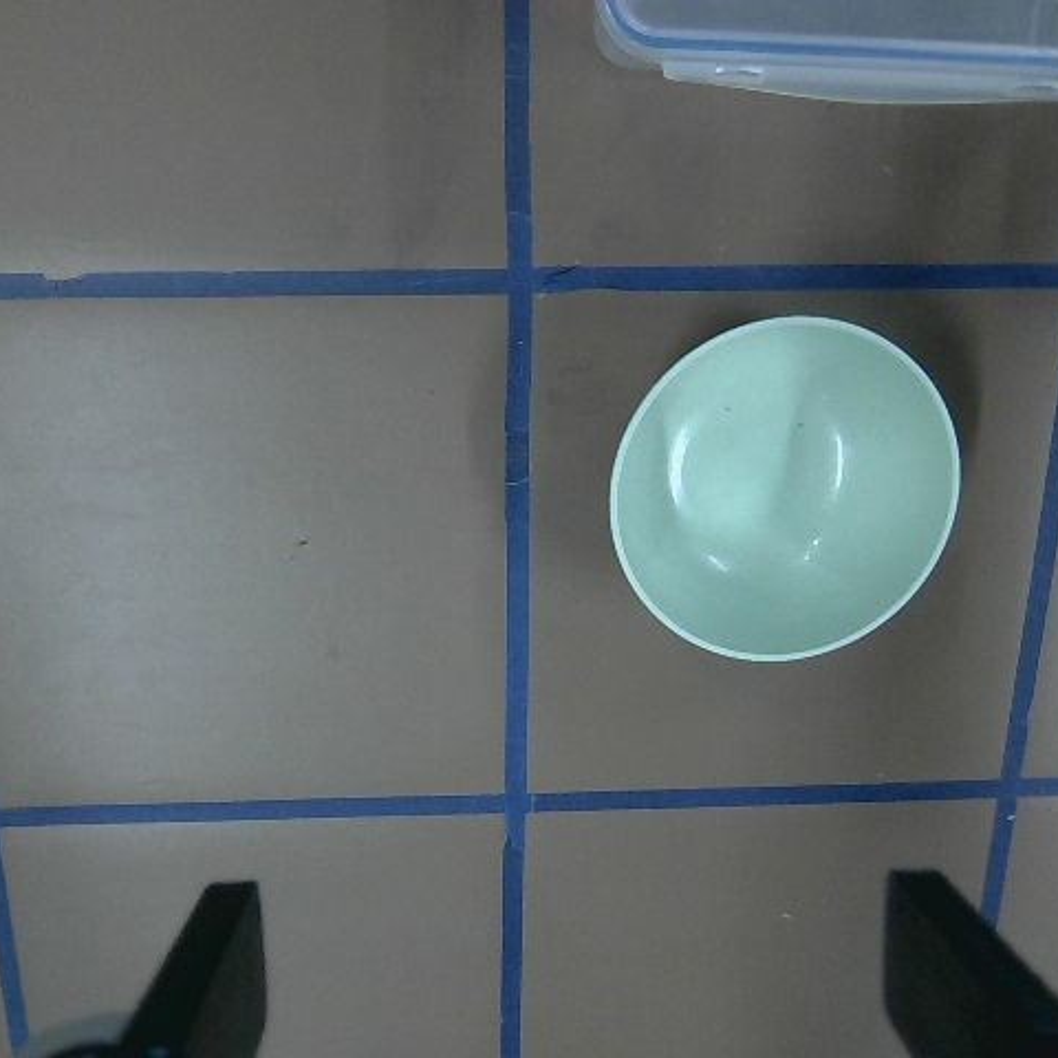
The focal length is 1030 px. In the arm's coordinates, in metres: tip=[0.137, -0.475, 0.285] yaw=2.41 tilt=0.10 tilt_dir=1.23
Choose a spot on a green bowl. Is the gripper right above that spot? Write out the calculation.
Green bowl: at (787, 468)
Spot straight below the gripper: (492, 523)
Gap right in the picture ≈ 0.127 m
Gap up in the picture ≈ 0.021 m
Picture right, in the arm's axes = (cos(yaw), sin(yaw)) = (cos(2.41), sin(2.41)) = (-0.744, 0.668)
Picture up, in the arm's axes = (-sin(yaw), cos(yaw)) = (-0.668, -0.744)
Move = gap right × picture right + gap up × picture up = 0.127 × (-0.744, 0.668) + 0.021 × (-0.668, -0.744) = (-0.109, 0.069) m
New position = tip + move = (0.137, -0.475) + (-0.109, 0.069) = (0.028, -0.406) m
Distance to move = √((-0.109)² + 0.069²) = 0.129 m
Lined up (within 0.02 m)? 0.129 ≥ 0.02, so no
